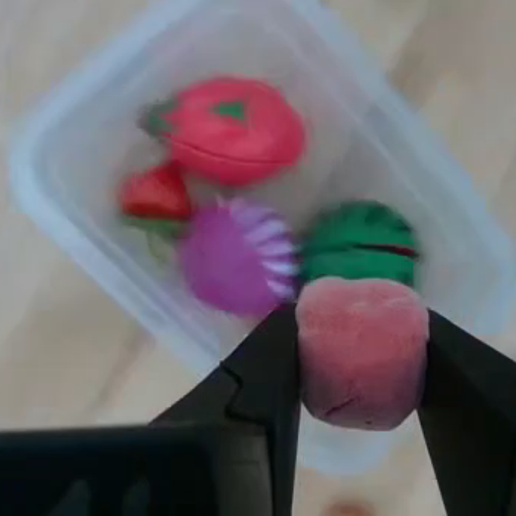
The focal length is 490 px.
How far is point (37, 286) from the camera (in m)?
0.234
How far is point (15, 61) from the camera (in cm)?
22.8
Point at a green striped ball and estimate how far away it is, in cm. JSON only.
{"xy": [359, 242], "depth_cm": 22.1}
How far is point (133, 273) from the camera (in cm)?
24.6
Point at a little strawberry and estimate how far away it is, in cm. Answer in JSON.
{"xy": [156, 195], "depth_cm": 22.4}
